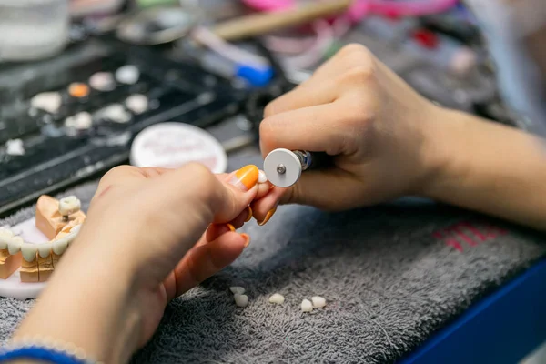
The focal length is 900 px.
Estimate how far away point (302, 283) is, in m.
0.522
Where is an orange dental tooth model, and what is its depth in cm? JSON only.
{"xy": [57, 215], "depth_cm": 51.7}
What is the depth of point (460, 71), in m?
0.767
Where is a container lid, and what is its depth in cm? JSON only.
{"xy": [177, 147], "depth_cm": 60.5}
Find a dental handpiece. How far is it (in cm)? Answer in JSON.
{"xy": [290, 165], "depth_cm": 48.6}
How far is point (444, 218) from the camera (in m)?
0.587
